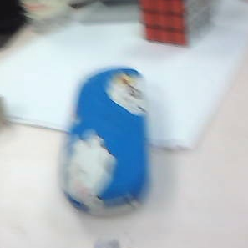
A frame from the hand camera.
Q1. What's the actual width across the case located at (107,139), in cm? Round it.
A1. The estimated width of the case located at (107,139) is 6 cm.

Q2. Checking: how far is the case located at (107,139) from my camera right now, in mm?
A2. Looking through the camera, the case located at (107,139) is about 272 mm away.

